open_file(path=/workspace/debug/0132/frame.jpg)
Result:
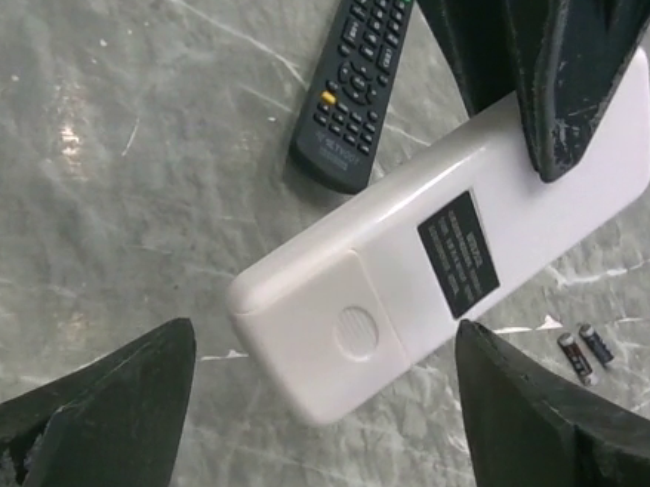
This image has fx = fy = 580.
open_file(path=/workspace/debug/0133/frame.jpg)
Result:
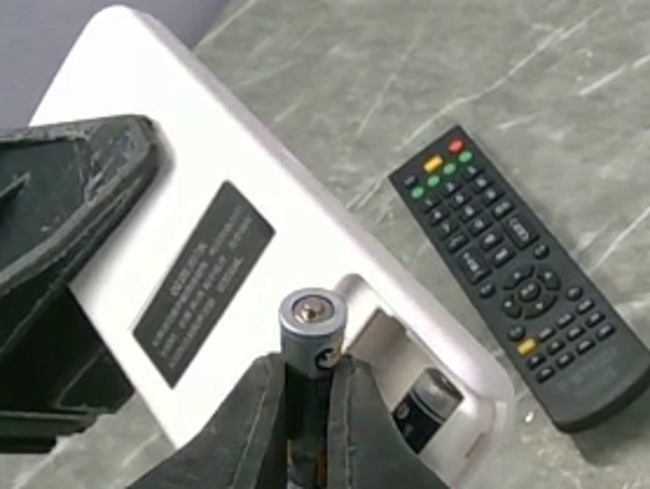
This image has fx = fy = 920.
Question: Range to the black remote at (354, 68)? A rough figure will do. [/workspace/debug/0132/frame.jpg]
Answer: 33 centimeters

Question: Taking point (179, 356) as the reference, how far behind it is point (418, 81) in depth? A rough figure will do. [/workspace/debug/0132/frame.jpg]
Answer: 25 centimeters

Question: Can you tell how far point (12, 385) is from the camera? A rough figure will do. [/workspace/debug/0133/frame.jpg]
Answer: 21 centimeters

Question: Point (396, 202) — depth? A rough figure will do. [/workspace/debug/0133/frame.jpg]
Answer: 49 centimeters

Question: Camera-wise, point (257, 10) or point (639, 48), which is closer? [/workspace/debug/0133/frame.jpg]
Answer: point (639, 48)

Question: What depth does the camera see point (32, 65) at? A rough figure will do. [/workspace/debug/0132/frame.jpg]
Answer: 26 centimeters

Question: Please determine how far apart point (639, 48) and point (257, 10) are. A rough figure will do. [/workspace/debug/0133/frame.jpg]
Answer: 29 centimeters

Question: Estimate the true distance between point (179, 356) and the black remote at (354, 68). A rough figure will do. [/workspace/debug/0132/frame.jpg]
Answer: 23 centimeters

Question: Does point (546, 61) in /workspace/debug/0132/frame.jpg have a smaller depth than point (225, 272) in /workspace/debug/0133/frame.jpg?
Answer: yes

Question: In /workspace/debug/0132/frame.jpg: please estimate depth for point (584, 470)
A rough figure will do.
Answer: 7 centimeters

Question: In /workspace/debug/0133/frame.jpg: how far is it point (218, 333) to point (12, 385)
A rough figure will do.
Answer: 7 centimeters

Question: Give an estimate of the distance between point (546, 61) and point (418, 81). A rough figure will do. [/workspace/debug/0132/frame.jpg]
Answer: 28 centimeters

